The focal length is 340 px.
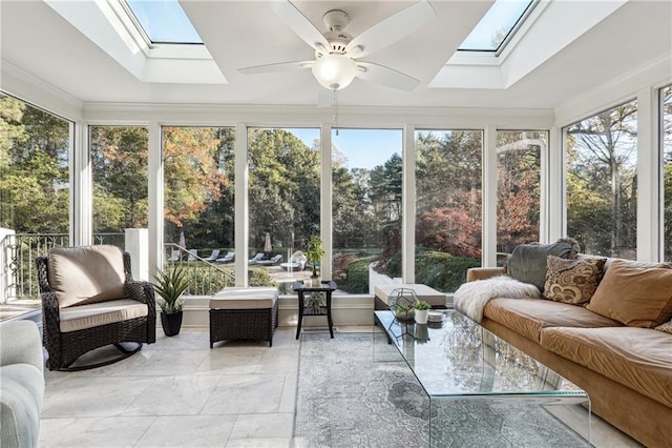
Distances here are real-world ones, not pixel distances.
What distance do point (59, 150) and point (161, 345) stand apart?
2.44 meters

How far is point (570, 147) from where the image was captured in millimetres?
4160

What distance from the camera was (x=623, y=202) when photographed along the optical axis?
3.41 m

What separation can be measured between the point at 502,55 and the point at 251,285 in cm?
378

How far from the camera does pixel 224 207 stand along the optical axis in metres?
4.28

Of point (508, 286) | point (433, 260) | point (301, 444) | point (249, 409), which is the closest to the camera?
point (301, 444)

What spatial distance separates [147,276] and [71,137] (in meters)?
1.83

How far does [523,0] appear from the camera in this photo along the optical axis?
2.96 metres

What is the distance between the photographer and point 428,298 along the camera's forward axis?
11.4 feet

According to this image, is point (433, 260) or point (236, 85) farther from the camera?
point (433, 260)

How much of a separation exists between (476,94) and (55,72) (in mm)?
4163

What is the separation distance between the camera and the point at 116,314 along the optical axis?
303cm

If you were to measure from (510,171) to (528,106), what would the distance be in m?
0.80

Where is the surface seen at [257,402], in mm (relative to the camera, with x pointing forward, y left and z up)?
(2342, 532, -1211)

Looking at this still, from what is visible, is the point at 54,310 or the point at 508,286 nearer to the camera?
the point at 54,310

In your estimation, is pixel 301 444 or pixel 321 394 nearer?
pixel 301 444

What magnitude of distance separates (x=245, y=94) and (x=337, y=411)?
3216 millimetres

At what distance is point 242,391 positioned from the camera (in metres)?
2.49

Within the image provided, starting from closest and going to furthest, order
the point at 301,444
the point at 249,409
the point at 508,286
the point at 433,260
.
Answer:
the point at 301,444, the point at 249,409, the point at 508,286, the point at 433,260

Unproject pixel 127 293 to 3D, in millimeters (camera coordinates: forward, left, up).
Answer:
(3414, 2068, -693)

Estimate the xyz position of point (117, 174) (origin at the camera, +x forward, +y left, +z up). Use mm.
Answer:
(4203, 2675, 609)

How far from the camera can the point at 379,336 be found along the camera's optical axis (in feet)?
10.4

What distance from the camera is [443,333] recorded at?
2.56 m
